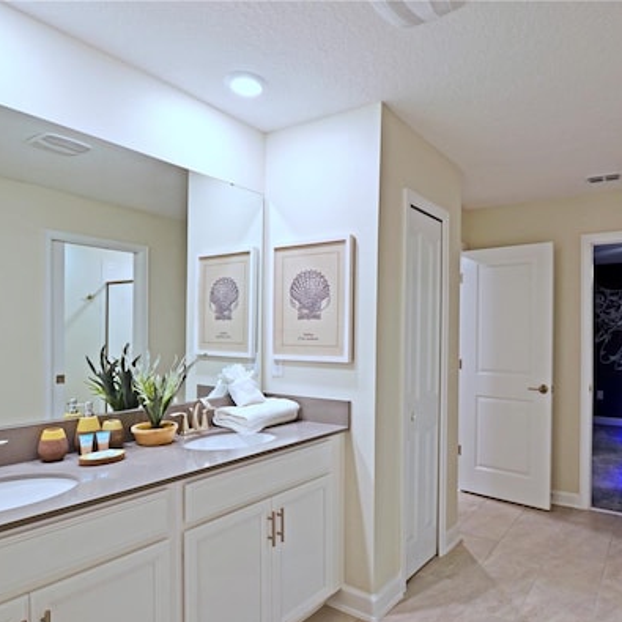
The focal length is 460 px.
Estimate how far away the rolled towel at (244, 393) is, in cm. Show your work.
Edge pixels: (228, 392), (262, 392)
Physical span ≈ 17.3 cm
Span in pixels = 262 − 228 = 34 px
Depth = focal length × physical span / span in pixels = 460 × 17.3 / 34 = 234.1 cm
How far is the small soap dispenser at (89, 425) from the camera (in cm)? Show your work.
Edge pixels: (93, 406), (79, 451)
Physical span ≈ 18.5 cm
Span in pixels = √((93 − 79)² + (451 − 406)²) = 47 px
Depth = focal length × physical span / span in pixels = 460 × 18.5 / 47 = 181.1 cm
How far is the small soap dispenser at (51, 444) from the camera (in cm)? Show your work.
Edge pixels: (53, 426), (53, 462)
Physical span ≈ 12.9 cm
Span in pixels = 462 − 426 = 36 px
Depth = focal length × physical span / span in pixels = 460 × 12.9 / 36 = 164.8 cm
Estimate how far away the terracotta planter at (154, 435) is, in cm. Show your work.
Edge pixels: (130, 431), (177, 428)
Physical span ≈ 19.6 cm
Span in pixels = √((177 − 130)² + (431 − 428)²) = 47 px
Depth = focal length × physical span / span in pixels = 460 × 19.6 / 47 = 191.8 cm
